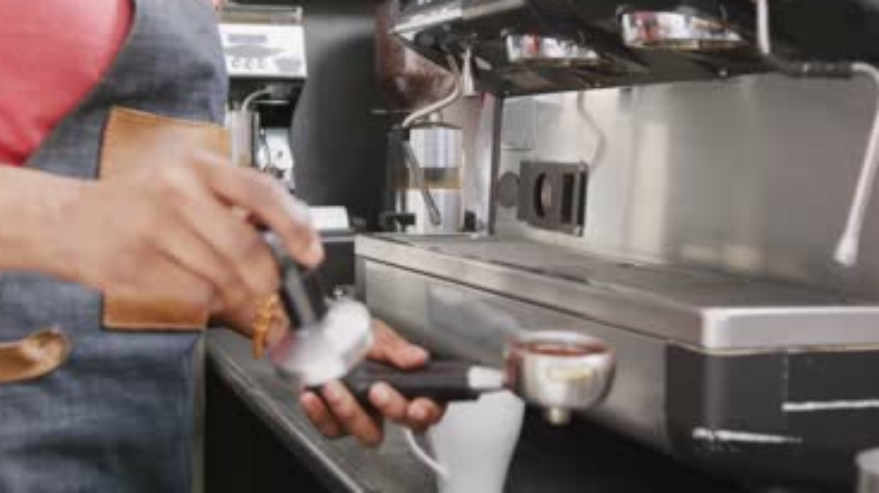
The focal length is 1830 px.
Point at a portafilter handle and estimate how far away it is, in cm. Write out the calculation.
Pixel: (525, 374)
Edges: (346, 384), (614, 369)
Apparent span = √((614 - 346)² + (384 - 369)²) = 268 px
Real span ≈ 20.9 cm
Distance = focal length · real span / apparent span = 1830 · 20.9 / 268 = 142.7 cm
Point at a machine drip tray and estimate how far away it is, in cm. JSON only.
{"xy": [650, 293], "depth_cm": 160.8}
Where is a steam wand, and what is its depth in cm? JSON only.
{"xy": [875, 132], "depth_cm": 153.8}
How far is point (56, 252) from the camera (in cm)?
133.4
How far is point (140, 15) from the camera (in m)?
1.65
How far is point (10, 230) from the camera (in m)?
1.35
